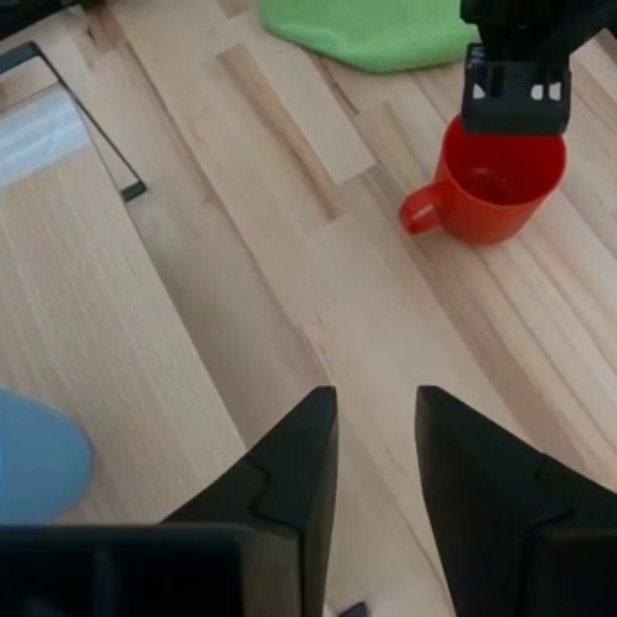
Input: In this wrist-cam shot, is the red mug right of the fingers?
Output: yep
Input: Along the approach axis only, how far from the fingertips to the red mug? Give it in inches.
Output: Roughly 15.2 in ahead of the tips.
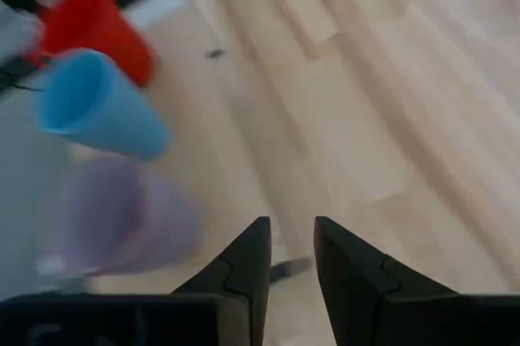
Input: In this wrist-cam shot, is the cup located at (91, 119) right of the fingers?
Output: nope
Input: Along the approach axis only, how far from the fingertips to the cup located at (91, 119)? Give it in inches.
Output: Roughly 5.9 in ahead of the tips.
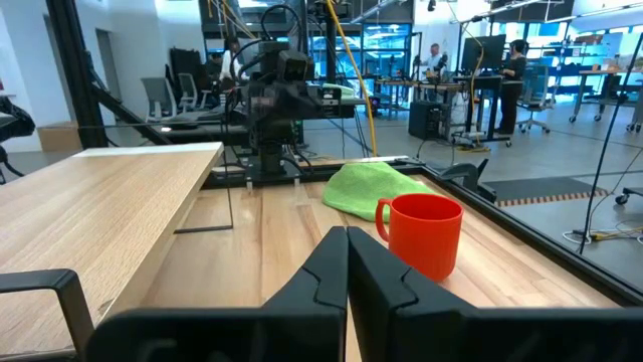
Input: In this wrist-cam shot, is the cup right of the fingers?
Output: yep
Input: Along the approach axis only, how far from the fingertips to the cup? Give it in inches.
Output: Roughly 9.0 in ahead of the tips.
